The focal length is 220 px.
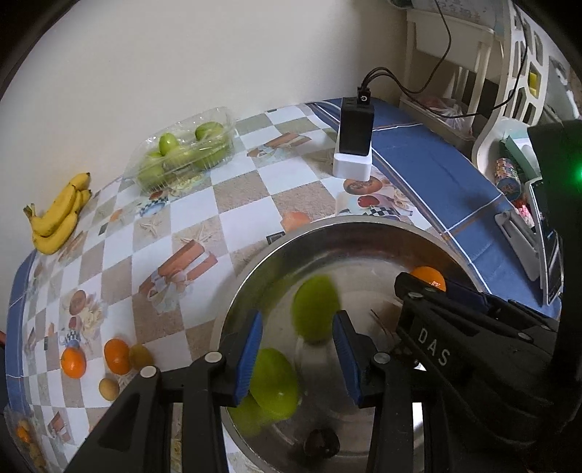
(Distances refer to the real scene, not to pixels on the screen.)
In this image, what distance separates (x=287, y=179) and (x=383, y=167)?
0.137 metres

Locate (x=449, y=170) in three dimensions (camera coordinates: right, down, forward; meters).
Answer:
(0.248, -0.138, 0.275)

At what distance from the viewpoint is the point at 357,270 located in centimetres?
20.3

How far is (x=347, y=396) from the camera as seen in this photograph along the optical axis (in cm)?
15.1

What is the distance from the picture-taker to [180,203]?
27.5 cm

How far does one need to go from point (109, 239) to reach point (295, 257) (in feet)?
0.979

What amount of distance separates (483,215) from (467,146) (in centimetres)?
23.1

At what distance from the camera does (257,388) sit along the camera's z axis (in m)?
0.133

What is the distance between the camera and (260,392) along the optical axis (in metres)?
0.132

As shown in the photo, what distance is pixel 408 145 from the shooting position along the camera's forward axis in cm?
30.9

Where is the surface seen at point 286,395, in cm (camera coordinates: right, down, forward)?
(-0.6, 9.5, 13.2)

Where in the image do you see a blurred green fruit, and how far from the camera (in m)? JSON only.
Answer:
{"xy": [315, 309], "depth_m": 0.181}

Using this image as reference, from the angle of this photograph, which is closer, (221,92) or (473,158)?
(473,158)

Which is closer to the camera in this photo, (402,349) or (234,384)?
(234,384)

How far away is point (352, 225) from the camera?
0.196 meters

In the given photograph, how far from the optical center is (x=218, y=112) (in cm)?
32.6

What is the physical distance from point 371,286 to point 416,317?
0.398 ft

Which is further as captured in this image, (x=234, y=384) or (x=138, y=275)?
(x=138, y=275)
